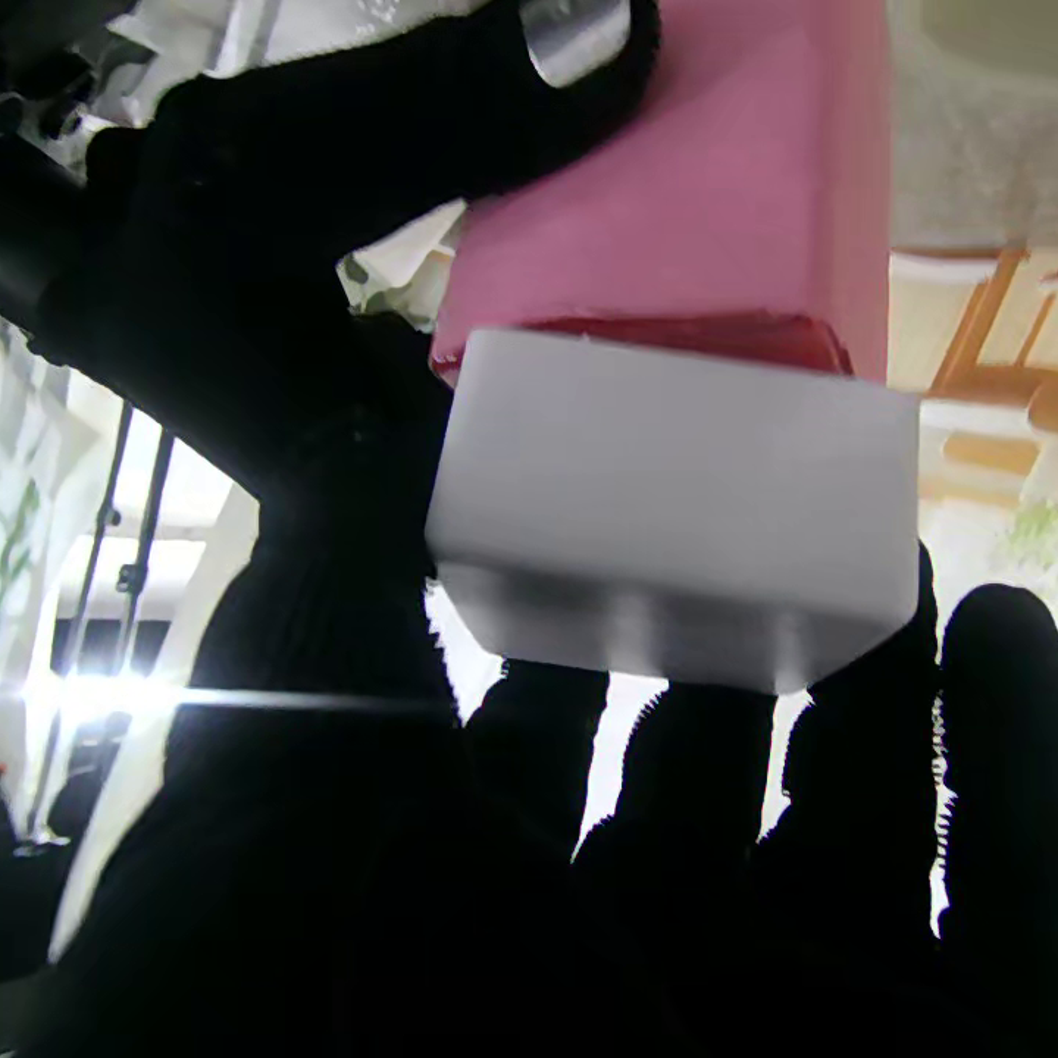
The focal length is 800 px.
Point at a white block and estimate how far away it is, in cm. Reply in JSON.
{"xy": [670, 526], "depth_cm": 8.9}
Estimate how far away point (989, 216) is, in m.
0.499
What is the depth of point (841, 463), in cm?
9.2
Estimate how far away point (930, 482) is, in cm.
50.3
